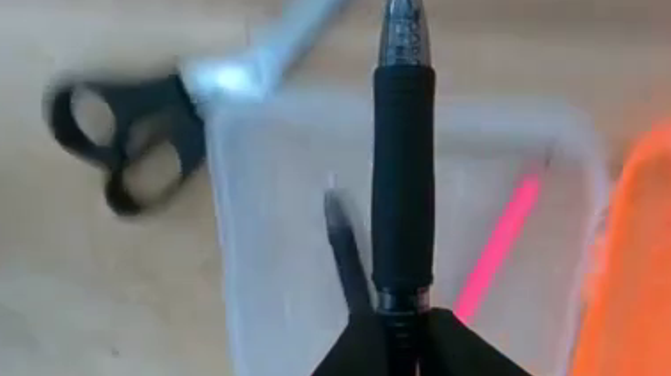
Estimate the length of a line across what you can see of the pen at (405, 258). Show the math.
True size ≈ 1.0 cm
Edge pixels: (373, 258), (432, 258)
Size in pixels = 432 − 373 = 59 px
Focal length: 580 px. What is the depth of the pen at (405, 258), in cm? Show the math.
Distance from the camera = focal length × true size ÷ size in pixels = 580 × 1.0 ÷ 59 = 9.8 cm
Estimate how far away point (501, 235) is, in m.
0.216
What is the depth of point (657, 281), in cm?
20.1
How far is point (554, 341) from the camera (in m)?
0.229
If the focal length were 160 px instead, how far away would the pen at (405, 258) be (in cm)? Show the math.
Distance from the camera = focal length × true size ÷ size in pixels = 160 × 1.0 ÷ 59 = 2.7 cm
